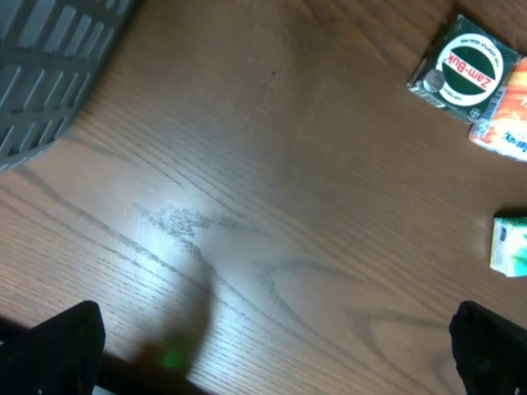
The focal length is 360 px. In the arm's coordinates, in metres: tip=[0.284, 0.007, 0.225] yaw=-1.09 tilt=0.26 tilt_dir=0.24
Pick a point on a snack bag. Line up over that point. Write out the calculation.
Snack bag: pixel (512, 130)
Going straight down, the gripper lands at: (257, 180)
Offset right in the picture ≈ 0.210 m
Offset up in the picture ≈ 0.047 m
Picture right, in the arm's axes = (cos(yaw), sin(yaw)) = (cos(-1.09), sin(-1.09)) = (0.462, -0.887)
Picture up, in the arm's axes = (-sin(yaw), cos(yaw)) = (0.887, 0.462)
Move = offset right * picture right + offset up * picture up = 0.210 * (0.462, -0.887) + 0.047 * (0.887, 0.462) = (0.139, -0.165) m
Goal = tip + move = (0.284, 0.007) + (0.139, -0.165) = (0.423, -0.158) m
Distance to move = sqrt(0.139^2 + (-0.165)^2) = 0.216 m
Lined up before the move (within 0.02 m)? 0.216 >= 0.02, so no
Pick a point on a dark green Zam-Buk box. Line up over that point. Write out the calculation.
Dark green Zam-Buk box: pixel (465, 68)
Going straight down, the gripper lands at: (257, 180)
Offset right in the picture ≈ 0.166 m
Offset up in the picture ≈ 0.096 m
Picture right, in the arm's axes = (cos(yaw), sin(yaw)) = (cos(-1.09), sin(-1.09)) = (0.462, -0.887)
Picture up, in the arm's axes = (-sin(yaw), cos(yaw)) = (0.887, 0.462)
Move = offset right * picture right + offset up * picture up = 0.166 * (0.462, -0.887) + 0.096 * (0.887, 0.462) = (0.162, -0.103) m
Goal = tip + move = (0.284, 0.007) + (0.162, -0.103) = (0.446, -0.096) m
Distance to move = sqrt(0.162^2 + (-0.103)^2) = 0.192 m
Lined up before the move (within 0.02 m)? 0.192 >= 0.02, so no
